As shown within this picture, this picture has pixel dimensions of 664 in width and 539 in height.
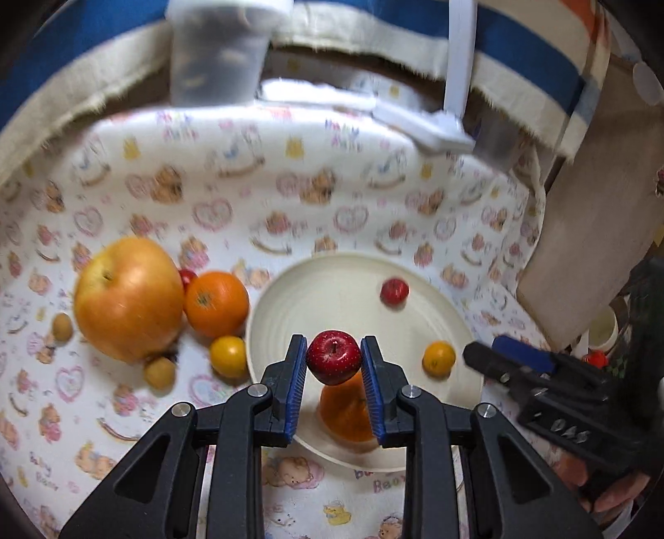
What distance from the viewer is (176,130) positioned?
13.8 cm

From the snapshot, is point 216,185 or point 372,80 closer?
point 216,185

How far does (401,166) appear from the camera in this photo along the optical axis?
0.217 meters

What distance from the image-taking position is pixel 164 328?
130 millimetres

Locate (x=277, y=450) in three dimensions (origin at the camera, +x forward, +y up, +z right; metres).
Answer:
(0.134, -0.112, -0.034)

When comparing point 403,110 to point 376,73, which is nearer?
point 403,110

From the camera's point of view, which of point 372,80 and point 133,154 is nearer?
point 133,154

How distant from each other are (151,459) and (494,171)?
385mm

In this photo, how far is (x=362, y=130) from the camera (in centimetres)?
18.7

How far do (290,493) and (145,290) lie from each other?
0.149 m

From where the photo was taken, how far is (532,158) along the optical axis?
0.896 ft

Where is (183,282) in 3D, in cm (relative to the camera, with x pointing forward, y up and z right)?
(18.9, -0.5, -12.4)

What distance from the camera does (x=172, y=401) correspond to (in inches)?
5.31

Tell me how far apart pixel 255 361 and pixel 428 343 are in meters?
0.153

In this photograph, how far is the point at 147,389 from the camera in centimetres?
13.3

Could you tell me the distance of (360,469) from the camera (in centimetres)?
11.5

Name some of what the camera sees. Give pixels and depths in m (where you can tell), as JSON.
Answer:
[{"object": "small red apple", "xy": [333, 357], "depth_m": 0.107}, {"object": "cream plate", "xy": [332, 286], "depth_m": 0.239}, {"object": "small yellow citrus", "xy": [228, 355], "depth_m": 0.150}, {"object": "big yellow-orange apple", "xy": [129, 299], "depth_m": 0.108}, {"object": "wooden board", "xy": [589, 249]}]

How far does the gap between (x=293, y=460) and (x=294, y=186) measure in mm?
209
